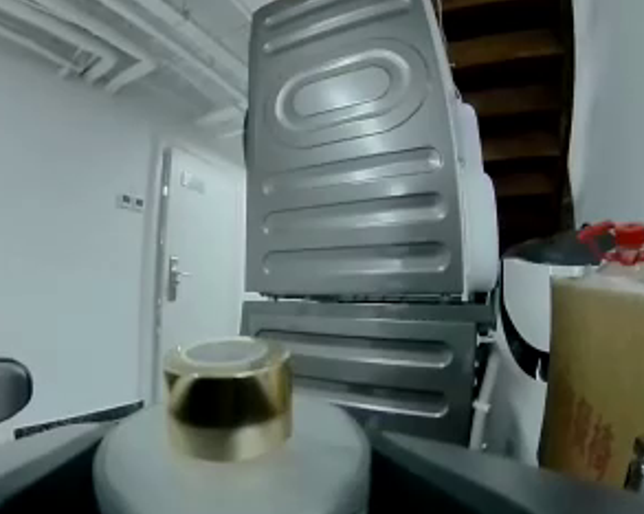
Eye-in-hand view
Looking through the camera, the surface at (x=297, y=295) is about 70.7cm away.
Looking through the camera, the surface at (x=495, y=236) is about 61.8cm away.
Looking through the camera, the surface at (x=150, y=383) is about 201.6cm away.
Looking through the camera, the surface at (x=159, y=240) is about 213.8cm away.
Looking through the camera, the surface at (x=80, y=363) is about 153.5cm away.
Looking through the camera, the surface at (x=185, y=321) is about 236.0cm away.
